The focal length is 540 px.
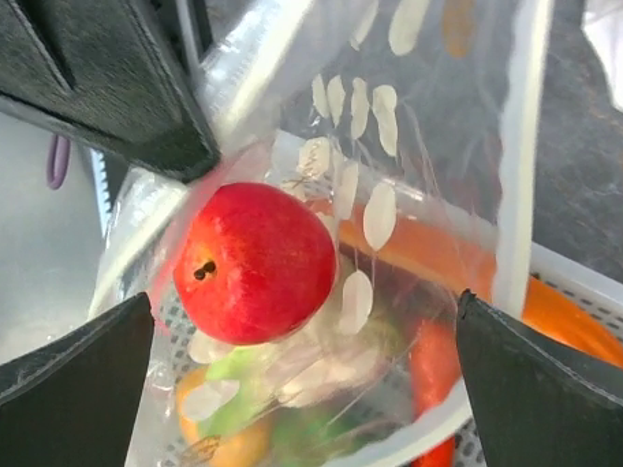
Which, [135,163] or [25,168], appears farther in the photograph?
[25,168]

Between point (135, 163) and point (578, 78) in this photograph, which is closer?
point (135, 163)

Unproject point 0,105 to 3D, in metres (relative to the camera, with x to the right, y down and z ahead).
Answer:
(-0.070, -0.029, 0.119)

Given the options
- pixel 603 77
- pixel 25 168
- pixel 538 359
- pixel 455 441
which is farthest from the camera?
pixel 25 168

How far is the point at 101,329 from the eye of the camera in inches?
4.62

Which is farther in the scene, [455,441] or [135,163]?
[455,441]

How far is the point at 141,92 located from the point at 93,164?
1.466 ft

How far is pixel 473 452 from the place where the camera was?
0.38 meters

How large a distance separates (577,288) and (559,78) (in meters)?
0.21

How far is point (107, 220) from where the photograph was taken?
0.51 m

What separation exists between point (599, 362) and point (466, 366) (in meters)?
0.05

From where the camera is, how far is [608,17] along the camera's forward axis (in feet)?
1.36

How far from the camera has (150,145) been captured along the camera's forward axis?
125 millimetres

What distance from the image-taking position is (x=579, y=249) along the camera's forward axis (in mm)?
400

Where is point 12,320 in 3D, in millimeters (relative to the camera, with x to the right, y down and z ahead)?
(-292, 85, 517)

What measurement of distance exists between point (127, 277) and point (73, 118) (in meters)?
0.04

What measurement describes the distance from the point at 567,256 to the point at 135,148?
365 mm

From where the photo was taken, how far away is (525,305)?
28.1 centimetres

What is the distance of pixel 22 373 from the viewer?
0.09m

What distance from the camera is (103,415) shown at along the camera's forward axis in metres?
0.11

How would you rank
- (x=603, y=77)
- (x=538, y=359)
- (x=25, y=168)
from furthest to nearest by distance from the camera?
(x=25, y=168)
(x=603, y=77)
(x=538, y=359)

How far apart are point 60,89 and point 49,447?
7.7cm

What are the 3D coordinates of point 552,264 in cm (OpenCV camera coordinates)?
(13.7, 1.8, 30.2)
